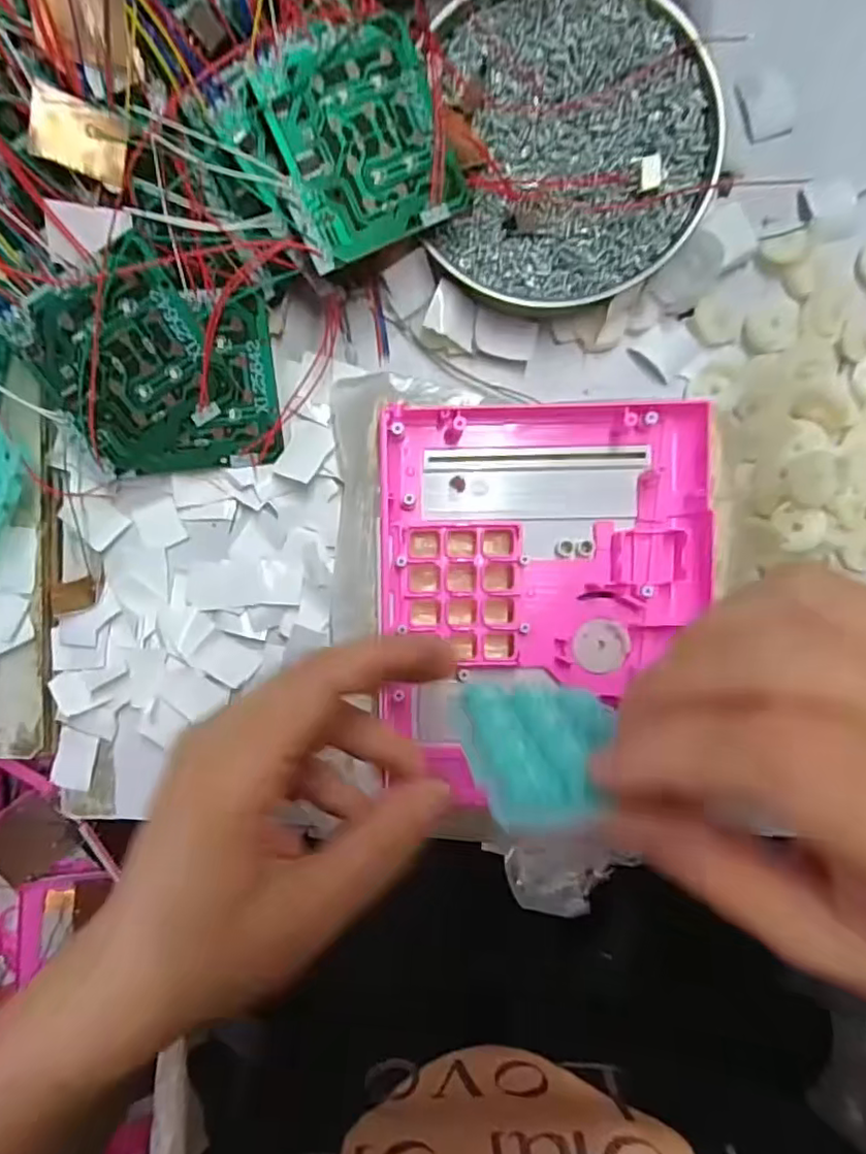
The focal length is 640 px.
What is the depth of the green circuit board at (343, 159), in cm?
24.6
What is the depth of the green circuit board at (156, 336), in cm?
26.9
